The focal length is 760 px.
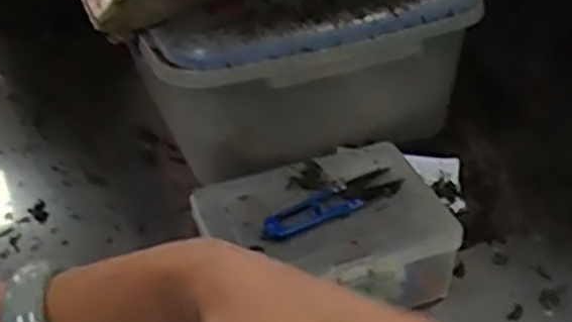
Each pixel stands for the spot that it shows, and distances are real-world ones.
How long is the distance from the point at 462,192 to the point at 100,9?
348 mm

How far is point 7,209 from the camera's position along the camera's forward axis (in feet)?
2.167

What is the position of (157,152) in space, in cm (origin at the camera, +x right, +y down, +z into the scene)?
(-11.8, -0.7, 71.4)

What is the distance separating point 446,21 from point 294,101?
14.4 centimetres

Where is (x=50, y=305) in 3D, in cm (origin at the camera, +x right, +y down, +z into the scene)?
(-8.6, 5.3, 28.3)

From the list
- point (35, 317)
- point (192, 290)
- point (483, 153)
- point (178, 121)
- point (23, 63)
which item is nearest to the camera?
point (192, 290)

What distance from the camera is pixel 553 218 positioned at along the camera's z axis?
65.7 cm

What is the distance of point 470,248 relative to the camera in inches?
24.43

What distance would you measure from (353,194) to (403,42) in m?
0.141

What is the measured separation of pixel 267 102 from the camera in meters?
0.621

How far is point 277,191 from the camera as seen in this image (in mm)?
588

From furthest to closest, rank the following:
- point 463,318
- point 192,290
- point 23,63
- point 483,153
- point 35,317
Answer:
point 23,63
point 483,153
point 463,318
point 35,317
point 192,290

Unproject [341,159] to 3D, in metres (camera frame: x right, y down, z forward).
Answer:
(0.045, -0.001, 0.608)

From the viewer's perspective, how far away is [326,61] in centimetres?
60.5

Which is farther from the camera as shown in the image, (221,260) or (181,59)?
(181,59)

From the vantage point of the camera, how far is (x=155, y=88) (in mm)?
607

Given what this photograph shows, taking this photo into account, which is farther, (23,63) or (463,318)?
(23,63)

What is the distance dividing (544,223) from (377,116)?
0.178 meters

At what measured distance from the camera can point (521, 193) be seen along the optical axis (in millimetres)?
681

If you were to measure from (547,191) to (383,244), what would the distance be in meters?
0.224

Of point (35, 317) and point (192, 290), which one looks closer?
point (192, 290)

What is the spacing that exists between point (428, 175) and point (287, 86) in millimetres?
177

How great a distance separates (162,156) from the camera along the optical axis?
722mm
